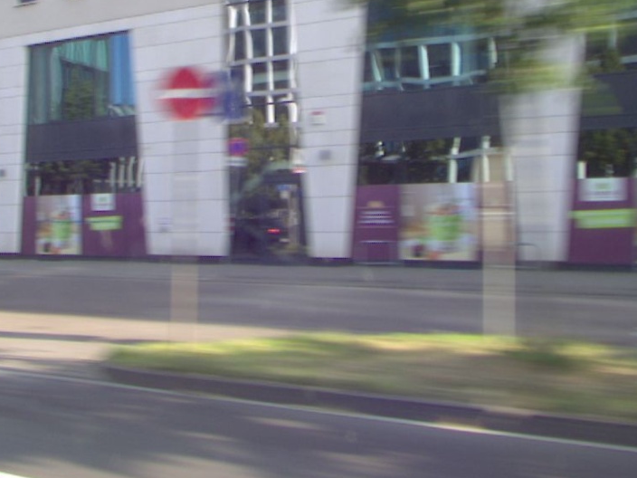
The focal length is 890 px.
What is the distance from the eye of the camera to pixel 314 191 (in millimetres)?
23908

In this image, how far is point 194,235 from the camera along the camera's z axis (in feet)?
84.2

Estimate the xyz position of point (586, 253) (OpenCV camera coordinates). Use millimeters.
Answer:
(6064, 297, 21000)

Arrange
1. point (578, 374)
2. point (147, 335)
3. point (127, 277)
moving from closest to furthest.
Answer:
point (578, 374) < point (147, 335) < point (127, 277)

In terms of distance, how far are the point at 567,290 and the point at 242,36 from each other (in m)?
11.9

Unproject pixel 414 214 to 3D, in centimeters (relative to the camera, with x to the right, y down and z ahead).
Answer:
(237, -61, 2281)

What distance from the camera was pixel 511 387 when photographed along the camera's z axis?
7.61 meters

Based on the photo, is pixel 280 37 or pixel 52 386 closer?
pixel 52 386

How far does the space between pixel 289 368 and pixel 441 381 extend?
1.44 metres

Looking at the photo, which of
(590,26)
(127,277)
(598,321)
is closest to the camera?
(590,26)

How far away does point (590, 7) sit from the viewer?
706cm

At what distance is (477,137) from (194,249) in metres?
8.76

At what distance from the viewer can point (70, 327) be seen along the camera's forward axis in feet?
42.9

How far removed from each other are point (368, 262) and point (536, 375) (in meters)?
15.3

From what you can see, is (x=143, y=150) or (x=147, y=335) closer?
(x=147, y=335)

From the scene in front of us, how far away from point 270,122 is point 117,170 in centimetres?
507

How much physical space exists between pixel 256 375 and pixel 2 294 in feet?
39.4

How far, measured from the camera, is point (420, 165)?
2276 cm

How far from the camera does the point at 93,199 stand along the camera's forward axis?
27559 mm

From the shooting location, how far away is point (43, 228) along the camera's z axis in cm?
2859

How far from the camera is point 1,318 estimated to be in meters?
14.2

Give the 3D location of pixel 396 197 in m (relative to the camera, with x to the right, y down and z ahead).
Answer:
(1.96, -1.03, 23.04)

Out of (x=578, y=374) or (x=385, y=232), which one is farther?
(x=385, y=232)
